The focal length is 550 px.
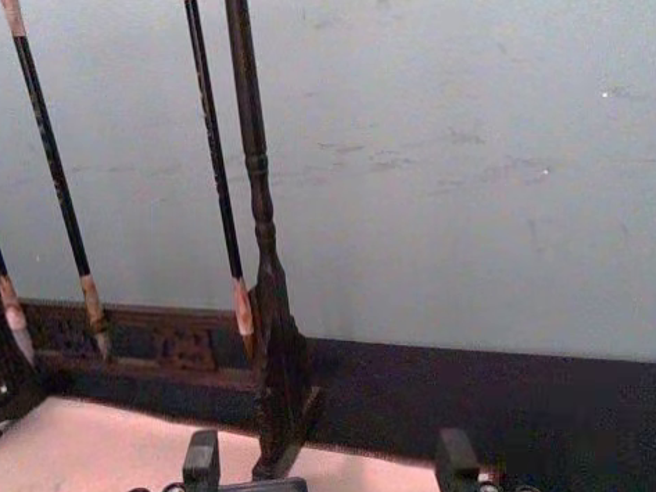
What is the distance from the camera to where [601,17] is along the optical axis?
0.374 metres

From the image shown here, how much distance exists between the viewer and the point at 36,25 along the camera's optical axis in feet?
1.696

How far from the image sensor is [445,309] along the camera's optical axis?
1.577 feet

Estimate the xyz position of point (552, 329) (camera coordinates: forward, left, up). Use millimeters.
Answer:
(456, -186, -69)

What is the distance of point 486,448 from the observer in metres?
0.361

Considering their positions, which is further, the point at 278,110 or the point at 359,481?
the point at 278,110

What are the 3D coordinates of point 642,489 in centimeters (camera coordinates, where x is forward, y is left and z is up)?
(31.5, -18.3, -14.2)

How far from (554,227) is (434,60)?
15.7cm

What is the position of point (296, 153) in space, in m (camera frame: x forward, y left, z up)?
(0.477, 0.028, 0.080)

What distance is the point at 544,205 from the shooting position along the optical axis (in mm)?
425

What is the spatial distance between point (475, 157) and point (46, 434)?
406 mm

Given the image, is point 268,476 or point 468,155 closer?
point 268,476

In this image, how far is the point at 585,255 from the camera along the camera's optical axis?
0.427 metres

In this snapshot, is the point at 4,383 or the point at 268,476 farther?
the point at 4,383

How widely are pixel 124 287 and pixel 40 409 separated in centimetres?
17.1

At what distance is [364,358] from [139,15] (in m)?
0.361

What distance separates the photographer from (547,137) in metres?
0.409

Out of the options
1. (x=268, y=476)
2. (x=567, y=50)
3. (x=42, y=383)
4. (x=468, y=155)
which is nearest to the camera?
(x=268, y=476)

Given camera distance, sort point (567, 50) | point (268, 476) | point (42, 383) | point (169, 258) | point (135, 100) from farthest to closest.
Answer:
1. point (169, 258)
2. point (135, 100)
3. point (42, 383)
4. point (567, 50)
5. point (268, 476)

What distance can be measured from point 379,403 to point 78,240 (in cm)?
25.0

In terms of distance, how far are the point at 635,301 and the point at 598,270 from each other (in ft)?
0.121

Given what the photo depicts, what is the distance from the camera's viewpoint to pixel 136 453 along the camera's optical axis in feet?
1.277

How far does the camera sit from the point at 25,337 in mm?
413
